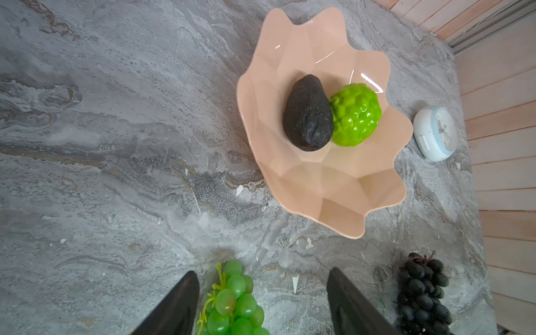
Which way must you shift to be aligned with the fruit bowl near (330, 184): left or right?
The fruit bowl near (330, 184) lies to the gripper's right.
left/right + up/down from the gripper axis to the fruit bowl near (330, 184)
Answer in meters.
To line the gripper up with the fruit bowl near (330, 184) in its own frame, it should move 0.090 m right and 0.041 m down.
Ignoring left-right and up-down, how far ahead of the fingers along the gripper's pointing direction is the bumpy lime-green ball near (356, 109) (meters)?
The forward distance from the fingertips along the approach axis to the bumpy lime-green ball near (356, 109) is 0.155 m.
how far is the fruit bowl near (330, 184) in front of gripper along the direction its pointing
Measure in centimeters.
The gripper's remaining advance to be level with the fruit bowl near (330, 184) is 15.7 cm.
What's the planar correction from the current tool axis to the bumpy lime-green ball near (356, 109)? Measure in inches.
In the gripper's frame, pointing the fingers straight at the bumpy lime-green ball near (356, 109) calls for a shift of 4.1 in right and 2.0 in up.
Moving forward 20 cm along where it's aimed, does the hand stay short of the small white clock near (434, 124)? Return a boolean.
true
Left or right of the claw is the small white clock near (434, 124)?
Relative to my fingers, the small white clock near (434, 124) is on my right.
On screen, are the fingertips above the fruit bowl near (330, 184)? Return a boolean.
False.
